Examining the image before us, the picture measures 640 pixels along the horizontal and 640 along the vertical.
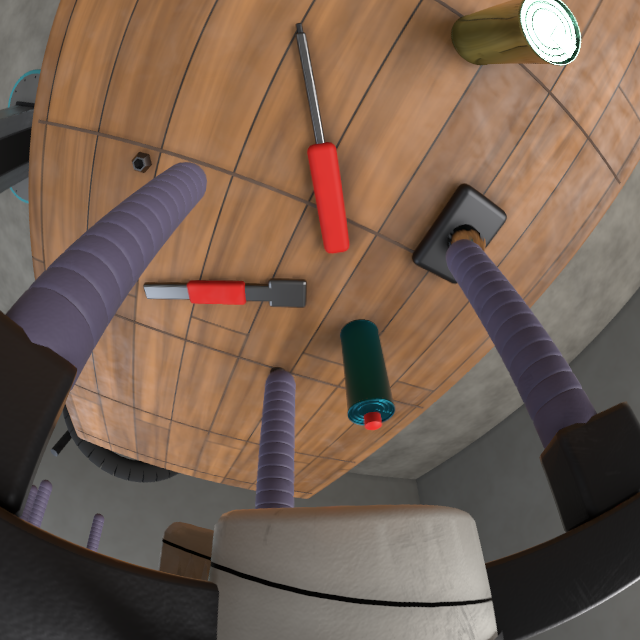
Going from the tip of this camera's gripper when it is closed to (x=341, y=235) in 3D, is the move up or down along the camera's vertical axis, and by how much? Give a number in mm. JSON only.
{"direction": "up", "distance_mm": 76}

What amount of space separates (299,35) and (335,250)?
24.0 cm

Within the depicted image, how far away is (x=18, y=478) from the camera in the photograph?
0.022 metres

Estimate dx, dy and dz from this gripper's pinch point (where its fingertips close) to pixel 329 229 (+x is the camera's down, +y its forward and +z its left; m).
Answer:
(-0.082, 0.205, -0.014)

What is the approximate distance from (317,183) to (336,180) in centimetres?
2.0

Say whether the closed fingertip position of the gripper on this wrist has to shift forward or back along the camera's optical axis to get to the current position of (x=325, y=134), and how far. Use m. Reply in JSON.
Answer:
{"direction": "forward", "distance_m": 0.151}

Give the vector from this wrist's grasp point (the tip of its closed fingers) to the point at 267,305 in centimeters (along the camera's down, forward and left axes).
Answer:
(-0.1, 29.4, 6.9)

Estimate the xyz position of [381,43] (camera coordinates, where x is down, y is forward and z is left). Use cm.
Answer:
(-27.0, 22.6, -6.0)

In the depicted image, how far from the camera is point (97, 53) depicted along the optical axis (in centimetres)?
20.0

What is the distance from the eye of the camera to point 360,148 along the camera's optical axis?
11.86 inches

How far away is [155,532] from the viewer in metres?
1.625

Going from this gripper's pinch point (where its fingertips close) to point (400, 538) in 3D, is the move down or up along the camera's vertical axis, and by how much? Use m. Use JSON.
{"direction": "down", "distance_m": 0.047}

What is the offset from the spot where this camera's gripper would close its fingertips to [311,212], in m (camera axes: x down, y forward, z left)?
(-0.104, 0.209, 0.006)

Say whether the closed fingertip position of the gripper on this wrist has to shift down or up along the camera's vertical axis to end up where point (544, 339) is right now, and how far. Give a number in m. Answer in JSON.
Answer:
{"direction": "down", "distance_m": 0.024}

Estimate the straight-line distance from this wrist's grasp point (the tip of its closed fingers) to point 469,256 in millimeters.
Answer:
67

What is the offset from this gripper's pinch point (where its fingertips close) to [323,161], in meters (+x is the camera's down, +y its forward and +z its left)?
(-0.141, 0.155, -0.007)

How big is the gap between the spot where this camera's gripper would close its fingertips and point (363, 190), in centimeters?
23.5

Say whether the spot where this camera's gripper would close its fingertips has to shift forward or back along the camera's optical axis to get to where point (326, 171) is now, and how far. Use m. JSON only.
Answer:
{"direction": "forward", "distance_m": 0.162}

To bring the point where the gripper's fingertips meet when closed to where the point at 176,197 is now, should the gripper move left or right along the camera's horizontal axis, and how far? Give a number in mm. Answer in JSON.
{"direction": "left", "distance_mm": 37}
